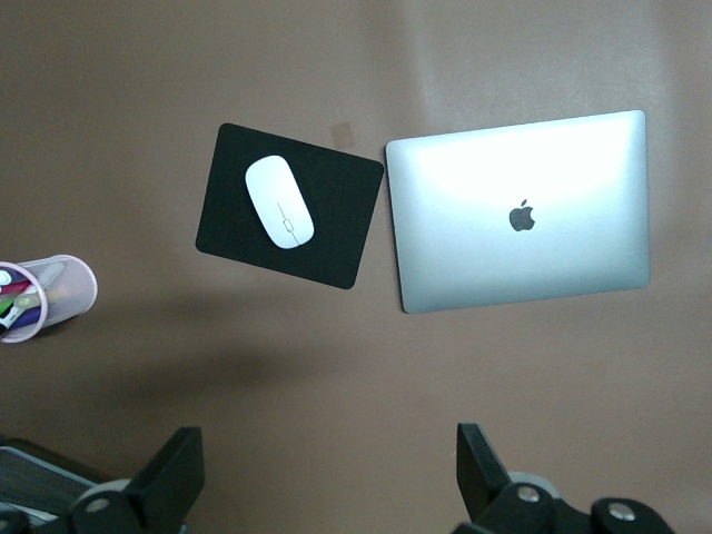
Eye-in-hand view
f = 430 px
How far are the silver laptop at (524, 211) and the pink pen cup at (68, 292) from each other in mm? 555 mm
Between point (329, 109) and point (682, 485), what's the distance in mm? 665 mm
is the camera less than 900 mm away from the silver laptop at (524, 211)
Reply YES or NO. YES
